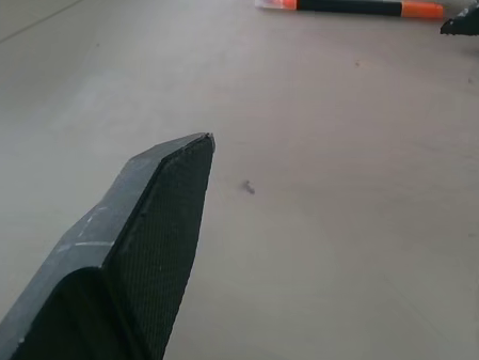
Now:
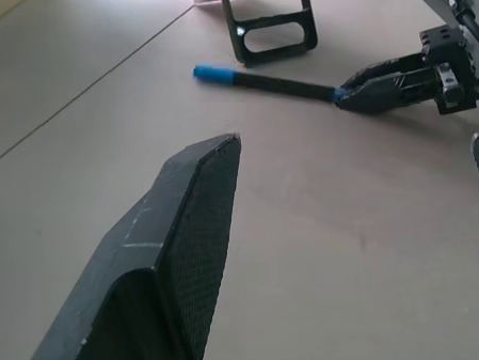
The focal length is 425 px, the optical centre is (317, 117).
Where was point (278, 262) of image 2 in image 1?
[278, 66]
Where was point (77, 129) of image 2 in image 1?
out of view
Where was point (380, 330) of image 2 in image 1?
[355, 110]
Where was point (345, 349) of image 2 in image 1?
[321, 117]
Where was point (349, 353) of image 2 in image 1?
[324, 119]
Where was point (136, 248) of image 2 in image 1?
on the gripper
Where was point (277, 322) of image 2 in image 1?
[269, 98]
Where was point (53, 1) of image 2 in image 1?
out of view
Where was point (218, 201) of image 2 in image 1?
on the gripper
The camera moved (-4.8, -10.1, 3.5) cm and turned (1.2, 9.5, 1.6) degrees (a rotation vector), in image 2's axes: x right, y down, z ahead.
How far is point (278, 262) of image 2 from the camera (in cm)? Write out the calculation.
In image 1: (278, 66)
Lens distortion: small
Corrected for the turn = (278, 66) rotated by (-1.2, -9.5, -1.6) degrees = (204, 76)
Parallax in y = 76 - 262 = -186 px
Pixels from centre = 76 - 117 = -41 px
Depth = (focal length * move down - pixels from centre * move ahead) / parallax = (425 * (-10.1) - (-41) * 3.5) / (-186) = (-4292.5 - (-143.5)) / (-186) = -4149 / (-186) = 22.3 cm
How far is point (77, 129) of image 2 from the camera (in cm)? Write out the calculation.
In image 1: out of view, so can't triangulate
Depth: about 27.9 cm
